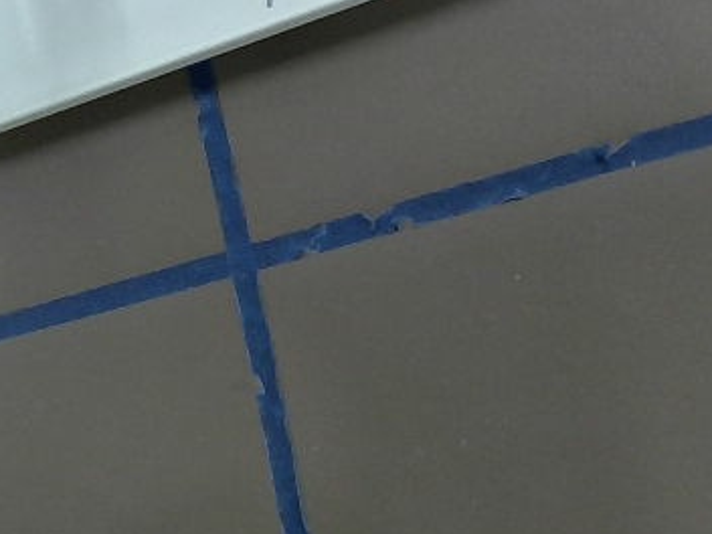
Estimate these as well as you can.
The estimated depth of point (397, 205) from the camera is 12.8 inches.
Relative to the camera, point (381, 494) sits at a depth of 12.5 inches.
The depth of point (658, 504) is 11.7 inches.
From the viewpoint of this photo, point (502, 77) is 12.5 inches away.
